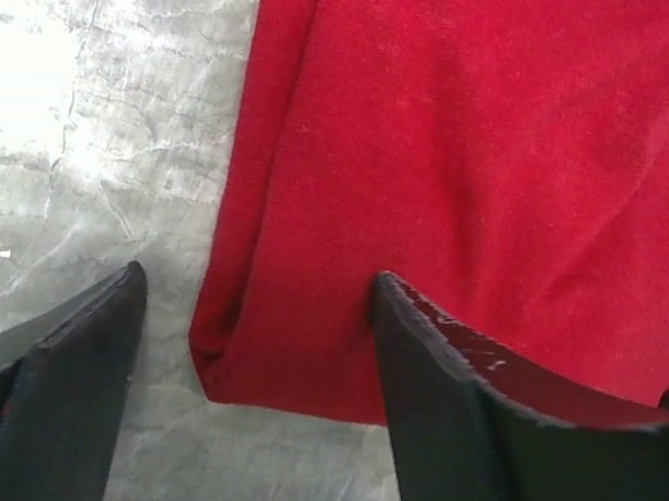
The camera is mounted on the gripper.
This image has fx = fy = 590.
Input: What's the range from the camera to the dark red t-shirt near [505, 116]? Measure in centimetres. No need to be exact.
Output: around 17 centimetres
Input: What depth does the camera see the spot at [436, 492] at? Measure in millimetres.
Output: around 90 millimetres
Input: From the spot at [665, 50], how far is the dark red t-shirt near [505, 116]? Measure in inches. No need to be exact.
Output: around 3 inches
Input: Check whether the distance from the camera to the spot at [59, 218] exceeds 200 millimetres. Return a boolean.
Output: false
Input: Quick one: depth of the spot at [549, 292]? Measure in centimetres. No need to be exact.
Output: around 19 centimetres
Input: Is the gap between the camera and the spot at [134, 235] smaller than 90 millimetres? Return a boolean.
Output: false
